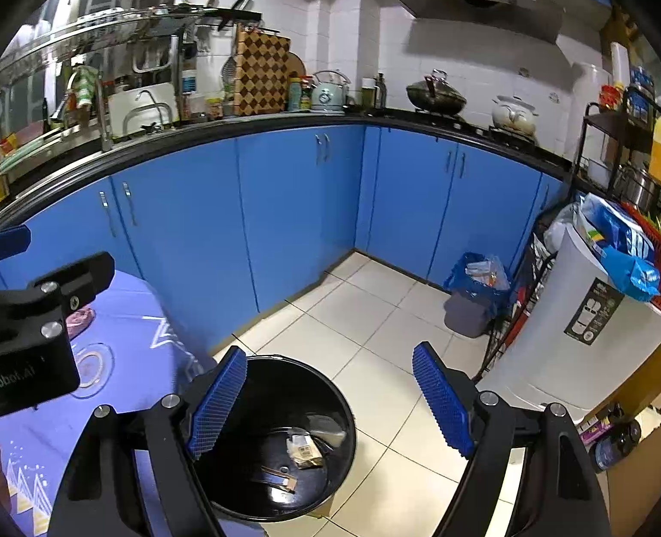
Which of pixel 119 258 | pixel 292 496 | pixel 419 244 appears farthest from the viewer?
pixel 419 244

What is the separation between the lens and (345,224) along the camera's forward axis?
1.34 m

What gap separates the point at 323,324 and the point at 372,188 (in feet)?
2.31

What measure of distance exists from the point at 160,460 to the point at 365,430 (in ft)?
2.71

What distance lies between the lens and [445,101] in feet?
3.26

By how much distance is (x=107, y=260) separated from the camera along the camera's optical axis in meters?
0.09

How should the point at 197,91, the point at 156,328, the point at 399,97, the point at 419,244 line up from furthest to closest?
the point at 399,97
the point at 419,244
the point at 197,91
the point at 156,328

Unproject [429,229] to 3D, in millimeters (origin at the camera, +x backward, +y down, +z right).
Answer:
(-1187, -187, 467)

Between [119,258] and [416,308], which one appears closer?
[119,258]

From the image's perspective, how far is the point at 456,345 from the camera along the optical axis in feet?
3.32

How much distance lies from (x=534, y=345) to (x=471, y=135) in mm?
868

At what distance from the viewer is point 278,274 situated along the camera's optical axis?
1058 millimetres

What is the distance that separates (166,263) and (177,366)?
49.9 cm

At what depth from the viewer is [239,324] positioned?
98.4 cm

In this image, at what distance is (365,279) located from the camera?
4.464 feet

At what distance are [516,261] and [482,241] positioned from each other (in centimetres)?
18.4

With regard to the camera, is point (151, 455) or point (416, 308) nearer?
point (151, 455)

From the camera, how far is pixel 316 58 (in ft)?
4.03

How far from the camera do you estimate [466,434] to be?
5.9 cm

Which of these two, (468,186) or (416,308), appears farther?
(416,308)

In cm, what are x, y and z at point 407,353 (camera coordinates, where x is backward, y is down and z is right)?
(-98.1, 33.5, 30.7)

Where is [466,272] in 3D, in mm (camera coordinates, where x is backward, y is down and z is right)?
(-954, 13, 543)

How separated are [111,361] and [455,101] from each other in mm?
1488
